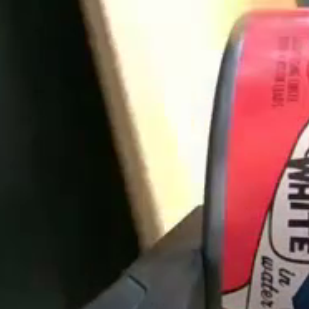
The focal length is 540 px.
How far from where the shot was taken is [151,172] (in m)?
0.17

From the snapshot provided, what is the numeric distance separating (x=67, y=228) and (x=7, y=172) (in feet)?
0.09

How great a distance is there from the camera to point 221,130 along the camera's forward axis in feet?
0.27

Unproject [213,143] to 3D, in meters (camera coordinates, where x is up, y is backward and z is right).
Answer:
(0.002, -0.083, 0.009)

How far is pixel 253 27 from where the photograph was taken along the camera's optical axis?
3.59 inches

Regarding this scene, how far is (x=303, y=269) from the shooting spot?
7.4 centimetres

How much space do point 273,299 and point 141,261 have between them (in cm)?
2.0

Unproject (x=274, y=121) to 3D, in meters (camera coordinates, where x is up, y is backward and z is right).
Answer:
(0.005, -0.079, 0.018)

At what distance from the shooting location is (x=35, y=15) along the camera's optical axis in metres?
0.20

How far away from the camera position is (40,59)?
20.3cm

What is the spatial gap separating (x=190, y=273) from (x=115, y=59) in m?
0.10

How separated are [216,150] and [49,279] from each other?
126mm

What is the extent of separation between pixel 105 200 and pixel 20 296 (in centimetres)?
4.4

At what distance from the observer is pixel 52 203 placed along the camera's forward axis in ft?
0.65

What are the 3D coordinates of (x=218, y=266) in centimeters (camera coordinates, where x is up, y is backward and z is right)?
(-1.6, -8.0, 1.0)

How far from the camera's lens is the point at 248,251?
0.254 feet

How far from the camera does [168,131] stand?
6.88 inches
